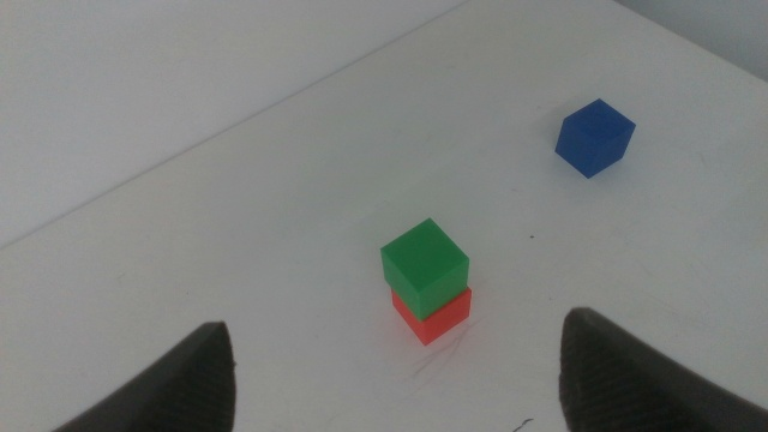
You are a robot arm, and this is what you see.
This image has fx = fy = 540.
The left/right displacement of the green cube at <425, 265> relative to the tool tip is 2.7 centimetres to the right.
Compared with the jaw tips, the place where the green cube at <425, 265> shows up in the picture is higher.
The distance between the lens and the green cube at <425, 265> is 41.0 centimetres.
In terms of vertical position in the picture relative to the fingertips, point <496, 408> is further down.
